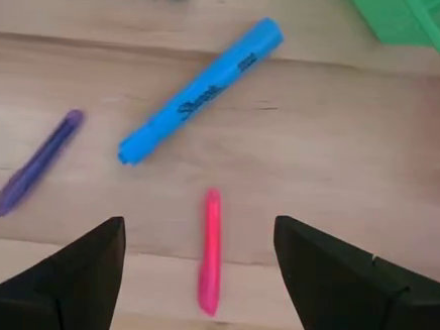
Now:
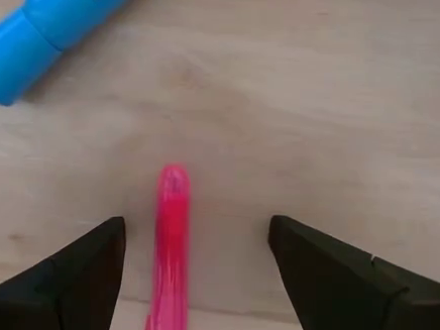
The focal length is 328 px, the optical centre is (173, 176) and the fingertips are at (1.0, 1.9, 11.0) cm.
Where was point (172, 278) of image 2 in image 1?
[213, 247]
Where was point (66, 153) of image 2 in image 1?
[161, 186]
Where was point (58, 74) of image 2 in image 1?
[157, 148]
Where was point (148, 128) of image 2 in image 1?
[200, 172]
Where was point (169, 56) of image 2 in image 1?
[210, 139]
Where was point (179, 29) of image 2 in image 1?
[214, 128]
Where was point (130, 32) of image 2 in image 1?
[192, 129]
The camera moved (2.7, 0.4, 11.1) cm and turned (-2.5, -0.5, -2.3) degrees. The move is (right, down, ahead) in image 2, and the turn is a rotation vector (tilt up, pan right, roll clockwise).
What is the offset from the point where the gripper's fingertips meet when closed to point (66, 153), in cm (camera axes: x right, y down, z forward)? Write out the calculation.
Same point in image 1: (161, 186)
Lens distortion: small
Without the rotation = (161, 186) rotated by (2.5, 0.5, 2.3) degrees = (164, 171)
Disparity in x = 164 - 66 = 98 px
Pixels from centre = 164 - 173 = -9 px
Depth = (focal length · move right - pixels from centre · move ahead) / disparity = (328 · 2.7 - (-9) · 11.1) / 98 = (885.6 - (-99.9)) / 98 = 985.5 / 98 = 10.1 cm
Right of the camera = (x - centre x) · depth / focal length = (66 - 173) · 10.1 / 328 = -3.3 cm
Down from the camera = (y - centre y) · depth / focal length = (153 - 176) · 10.1 / 328 = -0.7 cm
Offset = (right, down, depth) - fingertips = (-3.3, -0.7, 10.1) - (1.0, 1.9, 11.0) = (-4.3, -2.6, -0.9) cm
Is that point where the fingertips would close? no
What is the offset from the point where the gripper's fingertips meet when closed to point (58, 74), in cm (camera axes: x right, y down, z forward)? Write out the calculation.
Same point in image 1: (157, 148)
Lens distortion: small
Without the rotation = (157, 148) rotated by (2.5, 0.5, 2.3) degrees = (161, 133)
Disparity in x = 161 - 58 = 103 px
Pixels from centre = 161 - 173 = -12 px
Depth = (focal length · move right - pixels from centre · move ahead) / disparity = (328 · 2.7 - (-12) · 11.1) / 103 = (885.6 - (-133.2)) / 103 = 1018.8 / 103 = 9.9 cm
Right of the camera = (x - centre x) · depth / focal length = (58 - 173) · 9.9 / 328 = -3.5 cm
Down from the camera = (y - centre y) · depth / focal length = (74 - 176) · 9.9 / 328 = -3.1 cm
Offset = (right, down, depth) - fingertips = (-3.5, -3.1, 9.9) - (1.0, 1.9, 11.0) = (-4.5, -5.0, -1.1) cm
Is that point where the fingertips would close? no
